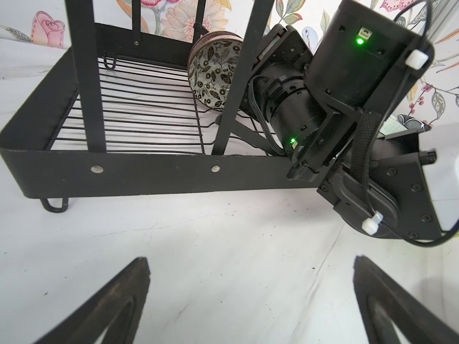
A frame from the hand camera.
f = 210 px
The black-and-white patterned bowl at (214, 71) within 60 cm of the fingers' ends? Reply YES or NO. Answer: YES.
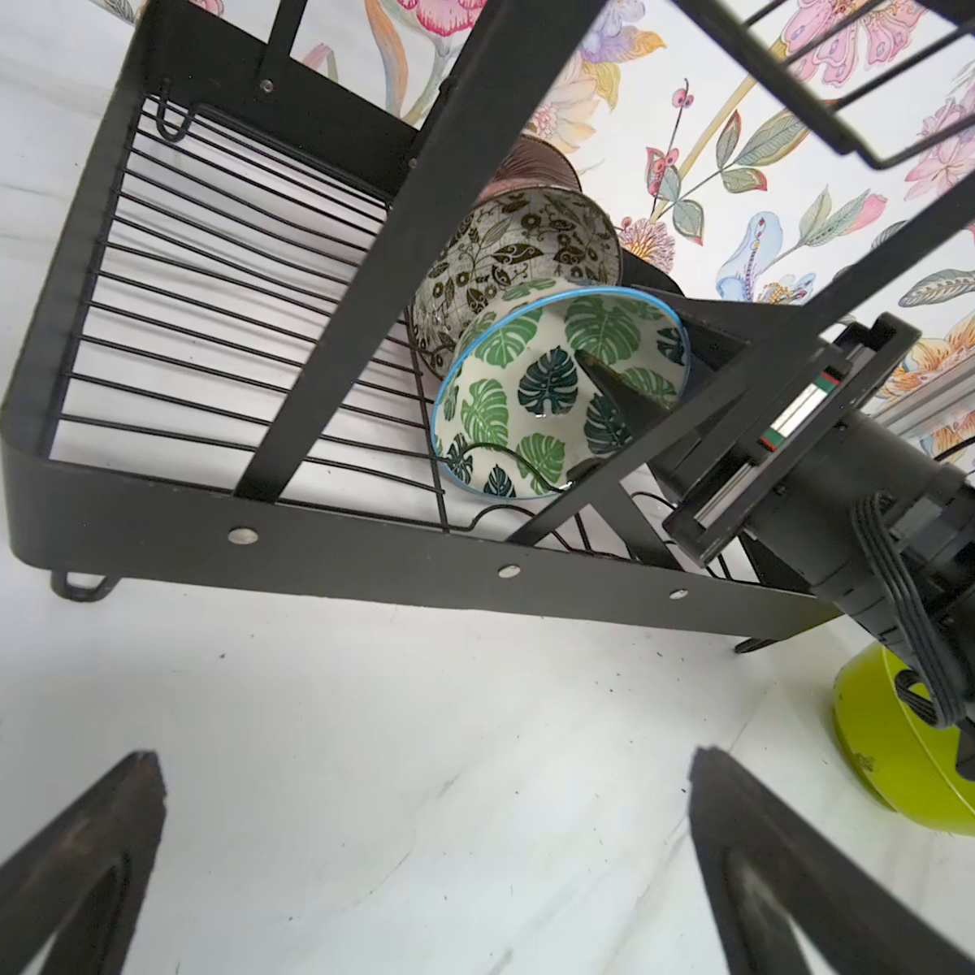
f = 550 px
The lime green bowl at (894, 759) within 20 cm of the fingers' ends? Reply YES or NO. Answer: NO.
